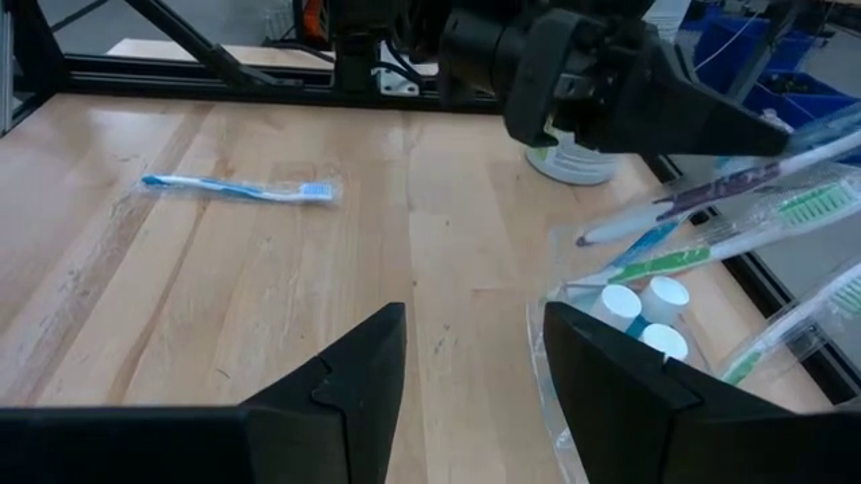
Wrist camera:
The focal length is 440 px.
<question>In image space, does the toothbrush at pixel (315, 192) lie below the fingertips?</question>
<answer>No.</answer>
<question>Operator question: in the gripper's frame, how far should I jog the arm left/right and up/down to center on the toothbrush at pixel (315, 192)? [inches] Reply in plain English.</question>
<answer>The sideways and vertical offset from the gripper's axis to the toothbrush at pixel (315, 192) is 4.8 in left and 1.8 in down.</answer>
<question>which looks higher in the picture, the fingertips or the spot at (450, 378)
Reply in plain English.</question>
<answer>In the picture, the fingertips appear higher than the spot at (450, 378).</answer>
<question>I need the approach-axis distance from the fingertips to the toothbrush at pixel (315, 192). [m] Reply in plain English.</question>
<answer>The gripper's remaining advance to be level with the toothbrush at pixel (315, 192) is 0.314 m.</answer>
